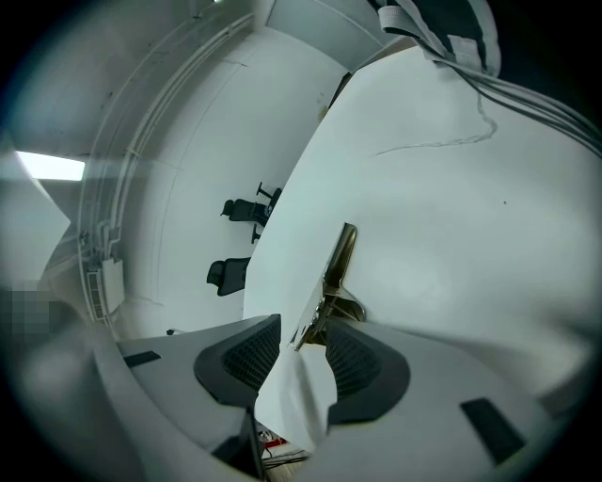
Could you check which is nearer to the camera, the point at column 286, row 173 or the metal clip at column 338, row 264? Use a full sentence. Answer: Between the point at column 286, row 173 and the metal clip at column 338, row 264, the one more in the foreground is the metal clip at column 338, row 264.
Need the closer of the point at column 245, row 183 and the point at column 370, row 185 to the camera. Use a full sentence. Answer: Looking at the point at column 245, row 183 and the point at column 370, row 185, the camera sits closer to the point at column 370, row 185.
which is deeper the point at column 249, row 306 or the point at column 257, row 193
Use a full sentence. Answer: Out of the point at column 249, row 306 and the point at column 257, row 193, the one further from the camera is the point at column 257, row 193.
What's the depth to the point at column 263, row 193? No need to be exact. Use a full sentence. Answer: From the viewpoint of this photo, the point at column 263, row 193 is 2.2 m away.
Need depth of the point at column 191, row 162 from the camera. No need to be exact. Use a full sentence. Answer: The point at column 191, row 162 lies at roughly 1.7 m from the camera.
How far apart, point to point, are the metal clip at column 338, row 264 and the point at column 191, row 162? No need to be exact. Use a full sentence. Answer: Going straight from the metal clip at column 338, row 264 to the point at column 191, row 162 covers 2.8 m.
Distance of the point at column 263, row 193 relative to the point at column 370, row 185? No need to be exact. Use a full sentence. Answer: The point at column 370, row 185 and the point at column 263, row 193 sit about 2.3 m from each other.
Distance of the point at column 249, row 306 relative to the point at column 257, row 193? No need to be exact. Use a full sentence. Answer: The actual distance between the point at column 257, row 193 and the point at column 249, row 306 is close to 2.1 m.
